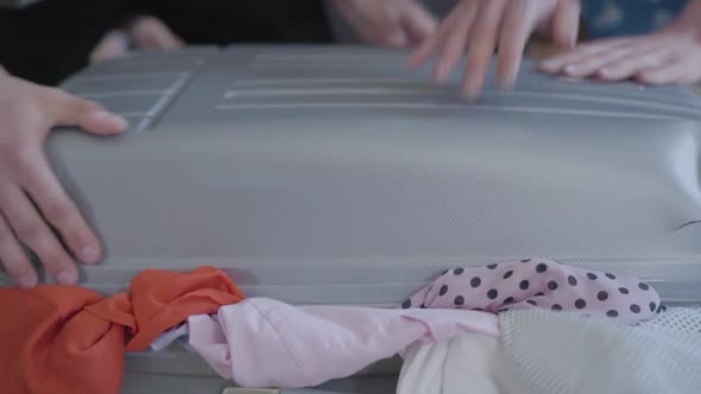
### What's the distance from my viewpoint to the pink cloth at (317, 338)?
~0.880 meters.

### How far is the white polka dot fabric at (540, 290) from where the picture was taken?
~0.912 meters.

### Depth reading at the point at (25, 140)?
~0.925 meters.

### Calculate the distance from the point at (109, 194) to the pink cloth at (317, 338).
~0.239 meters.

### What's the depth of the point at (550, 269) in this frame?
~0.904 meters.

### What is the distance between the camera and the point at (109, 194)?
~0.936 meters.

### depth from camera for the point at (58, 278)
~0.961 meters.

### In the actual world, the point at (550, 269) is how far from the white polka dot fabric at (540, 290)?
~0.022 meters.

